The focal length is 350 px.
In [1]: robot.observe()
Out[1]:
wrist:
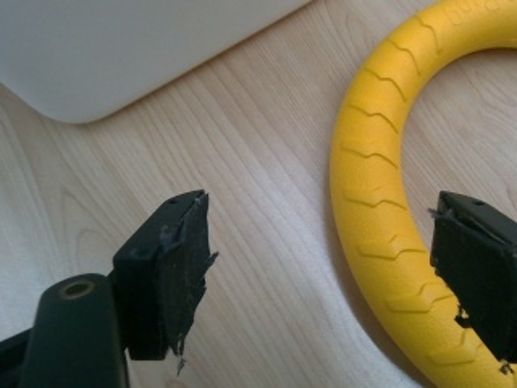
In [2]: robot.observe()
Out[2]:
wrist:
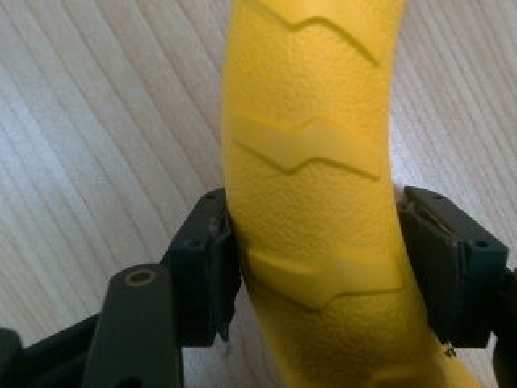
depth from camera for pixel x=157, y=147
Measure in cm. 11.1 cm
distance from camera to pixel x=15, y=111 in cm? 11.4 cm
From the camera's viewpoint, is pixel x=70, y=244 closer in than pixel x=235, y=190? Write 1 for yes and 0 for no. 0
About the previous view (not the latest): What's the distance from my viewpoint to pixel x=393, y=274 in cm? 15.9 cm
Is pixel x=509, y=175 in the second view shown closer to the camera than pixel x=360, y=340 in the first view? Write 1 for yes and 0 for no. 1
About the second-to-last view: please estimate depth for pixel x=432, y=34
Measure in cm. 20.5 cm
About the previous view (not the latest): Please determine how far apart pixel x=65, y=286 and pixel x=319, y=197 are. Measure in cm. 16.5 cm
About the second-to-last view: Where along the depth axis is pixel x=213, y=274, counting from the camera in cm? 20.4 cm
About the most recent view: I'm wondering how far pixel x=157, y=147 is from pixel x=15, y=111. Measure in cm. 4.5 cm
